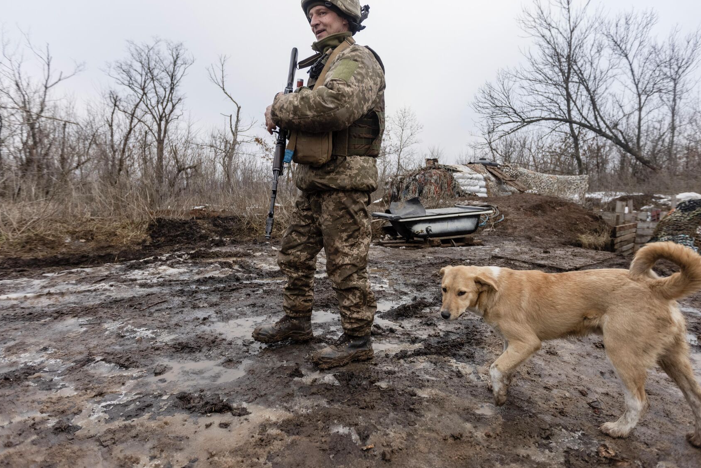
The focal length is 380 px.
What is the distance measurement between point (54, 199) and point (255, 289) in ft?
21.0

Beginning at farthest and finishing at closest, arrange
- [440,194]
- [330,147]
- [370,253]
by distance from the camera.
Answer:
[440,194], [370,253], [330,147]

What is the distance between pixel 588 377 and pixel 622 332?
3.16ft

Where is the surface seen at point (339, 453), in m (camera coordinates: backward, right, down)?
(-1.96, -0.05, 1.10)

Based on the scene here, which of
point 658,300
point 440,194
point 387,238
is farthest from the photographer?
point 440,194

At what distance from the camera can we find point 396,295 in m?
4.89

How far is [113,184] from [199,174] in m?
2.78

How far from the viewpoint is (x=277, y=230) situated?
385 inches

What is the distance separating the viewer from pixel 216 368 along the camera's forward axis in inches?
115

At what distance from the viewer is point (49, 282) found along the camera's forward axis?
5.31 m

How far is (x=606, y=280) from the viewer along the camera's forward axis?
2282mm

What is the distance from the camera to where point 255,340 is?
3406 millimetres

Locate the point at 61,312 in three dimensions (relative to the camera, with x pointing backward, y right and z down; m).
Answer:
(-4.14, -3.05, 0.82)

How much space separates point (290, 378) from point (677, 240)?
25.8 feet

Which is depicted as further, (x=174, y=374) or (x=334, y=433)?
(x=174, y=374)

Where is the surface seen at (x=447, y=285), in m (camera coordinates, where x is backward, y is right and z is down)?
(-2.63, 0.67, 0.35)

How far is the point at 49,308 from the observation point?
168 inches

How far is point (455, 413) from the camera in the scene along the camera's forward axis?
7.60 ft

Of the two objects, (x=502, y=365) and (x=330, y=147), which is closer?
(x=502, y=365)

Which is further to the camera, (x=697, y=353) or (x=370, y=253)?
(x=370, y=253)

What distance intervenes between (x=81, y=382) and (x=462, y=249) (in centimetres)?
714

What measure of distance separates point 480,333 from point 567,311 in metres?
1.41

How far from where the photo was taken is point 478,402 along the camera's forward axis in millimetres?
2451
